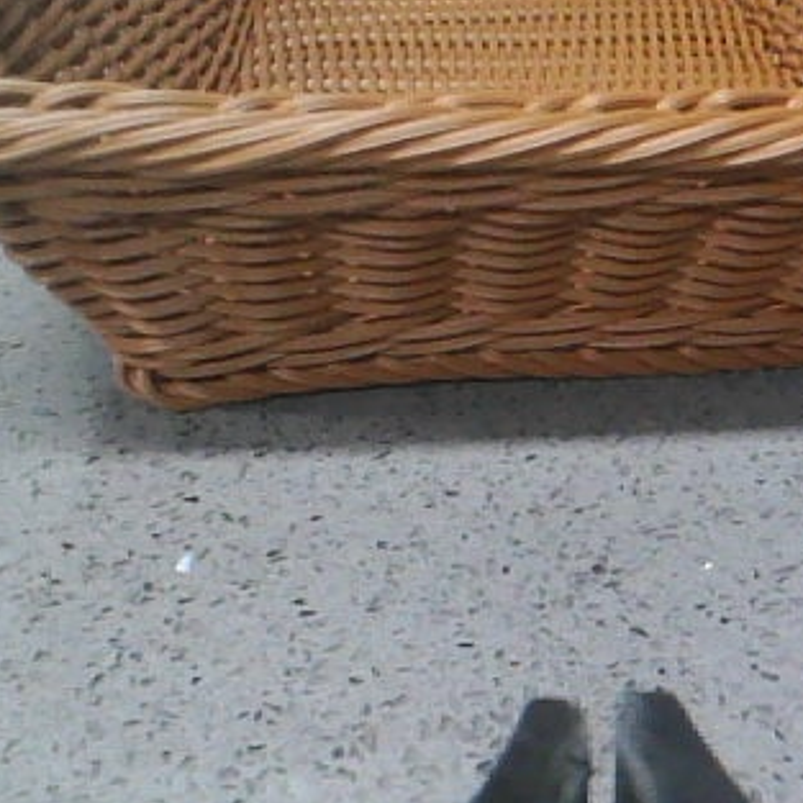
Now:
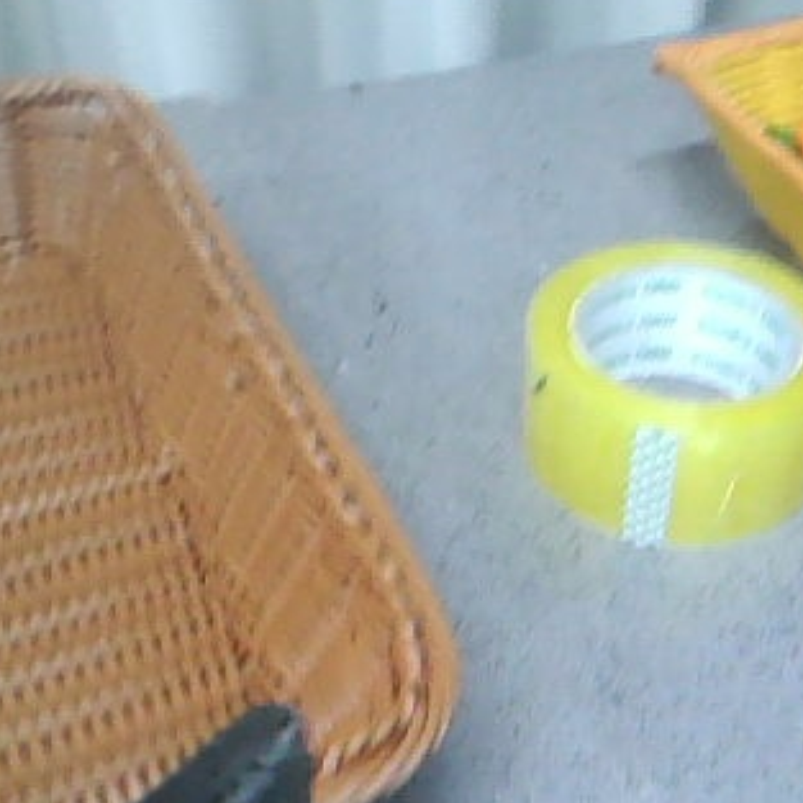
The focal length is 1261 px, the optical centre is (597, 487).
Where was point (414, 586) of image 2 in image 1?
out of view
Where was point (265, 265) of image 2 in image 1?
out of view
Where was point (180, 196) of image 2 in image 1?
out of view
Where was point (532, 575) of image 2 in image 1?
out of view
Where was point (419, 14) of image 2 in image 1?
out of view
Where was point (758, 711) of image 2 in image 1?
out of view
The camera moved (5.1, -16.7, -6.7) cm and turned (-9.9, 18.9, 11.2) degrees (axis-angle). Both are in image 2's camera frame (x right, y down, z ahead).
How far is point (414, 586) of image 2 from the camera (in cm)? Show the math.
In image 1: out of view, so can't triangulate
Estimated depth ≈ 30.7 cm
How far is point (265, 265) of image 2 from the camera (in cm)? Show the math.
In image 1: out of view, so can't triangulate
Estimated depth ≈ 51.0 cm
